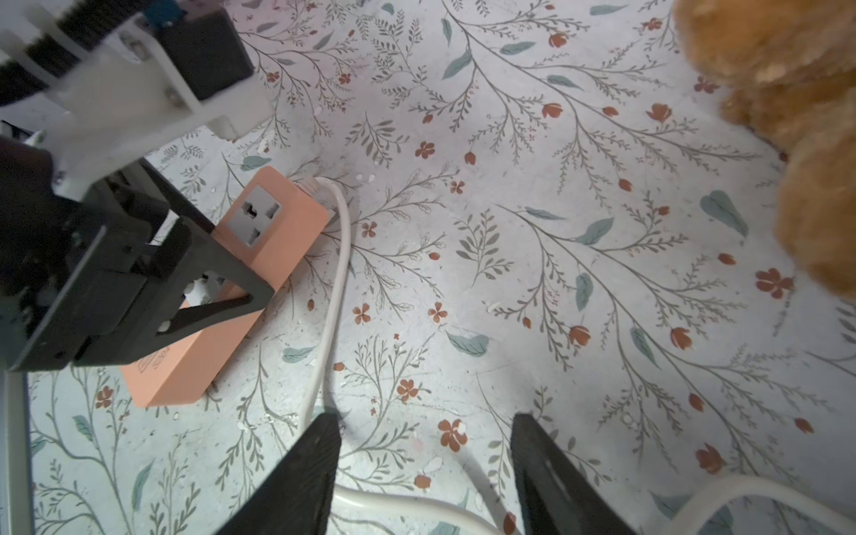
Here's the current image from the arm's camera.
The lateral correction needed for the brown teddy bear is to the right.
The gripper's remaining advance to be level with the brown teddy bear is 7.3 cm.
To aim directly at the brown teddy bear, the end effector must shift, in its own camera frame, up.
